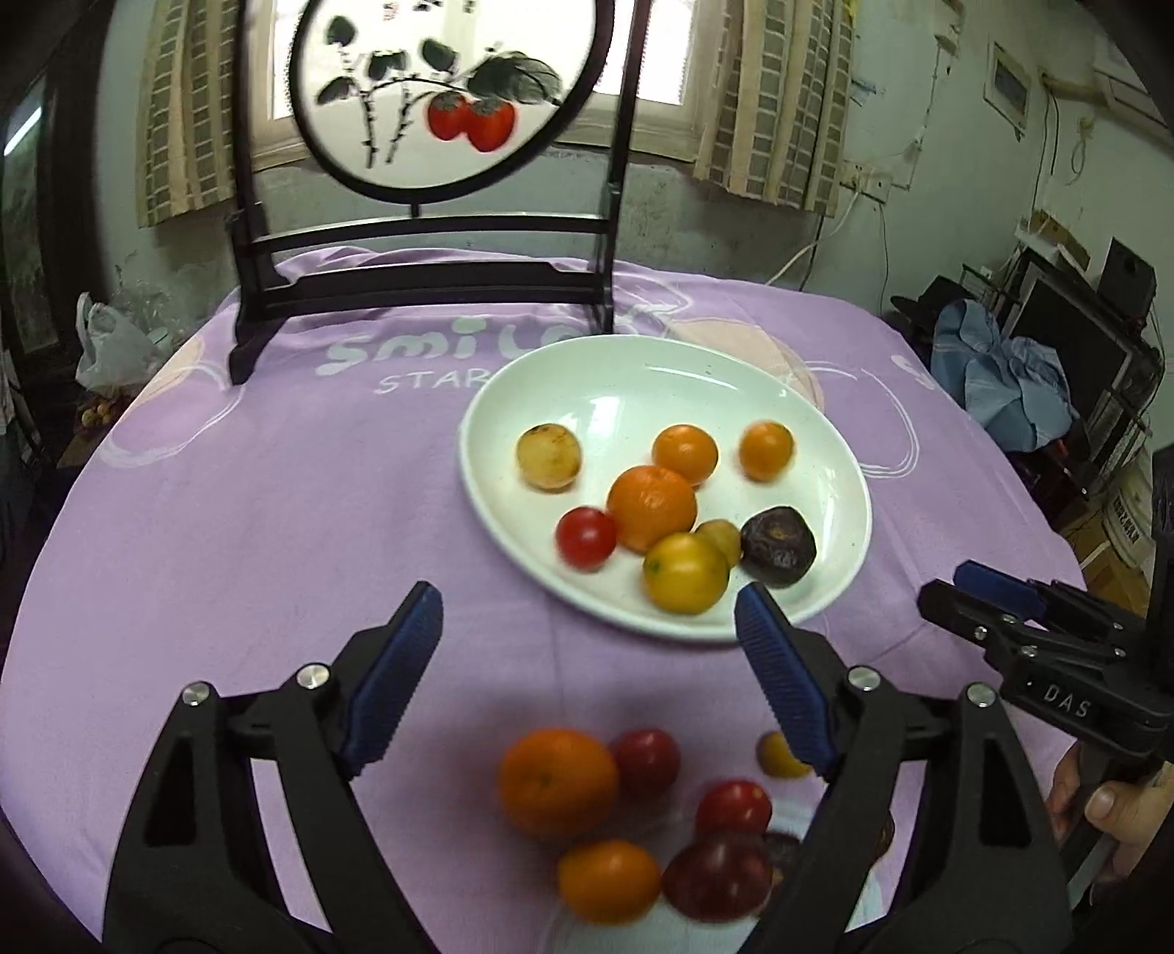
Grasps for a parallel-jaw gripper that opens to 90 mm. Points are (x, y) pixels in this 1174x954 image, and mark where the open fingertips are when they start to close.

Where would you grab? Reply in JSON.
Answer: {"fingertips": [[712, 448], [805, 476]]}

